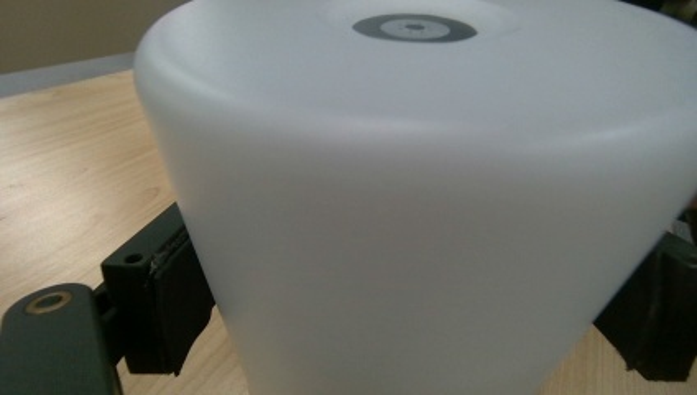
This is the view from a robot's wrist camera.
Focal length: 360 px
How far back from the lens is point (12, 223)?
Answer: About 22.6 cm.
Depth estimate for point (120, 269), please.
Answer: About 6.5 cm.
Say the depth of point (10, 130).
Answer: About 31.3 cm.
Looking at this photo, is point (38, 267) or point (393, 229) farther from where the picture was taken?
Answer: Point (38, 267).
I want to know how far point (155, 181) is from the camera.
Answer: About 27.4 cm.
